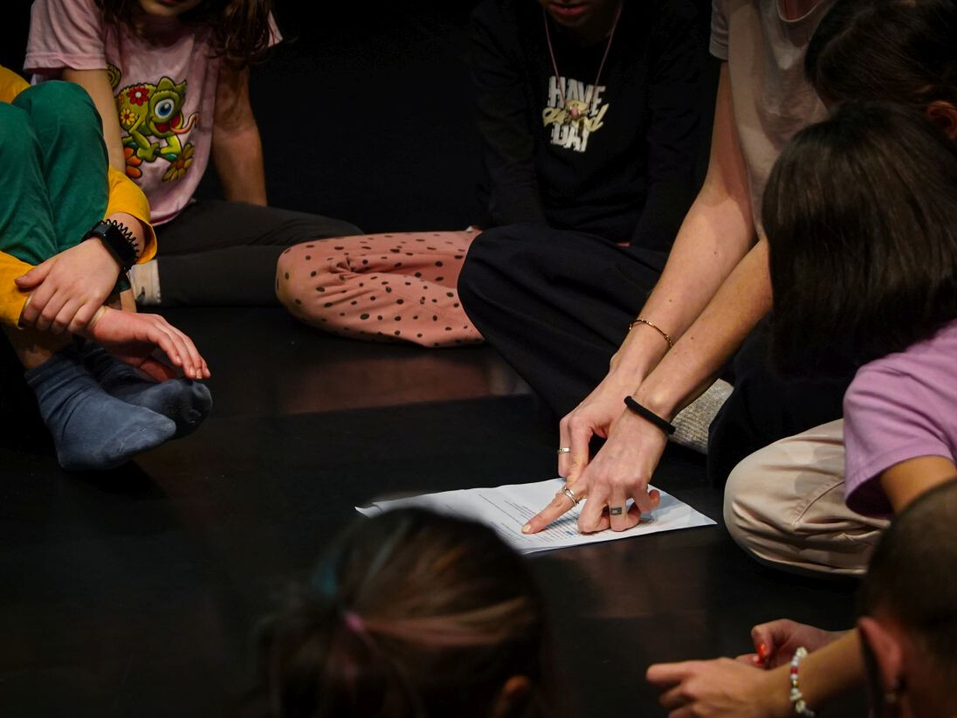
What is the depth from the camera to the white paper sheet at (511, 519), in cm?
313.8
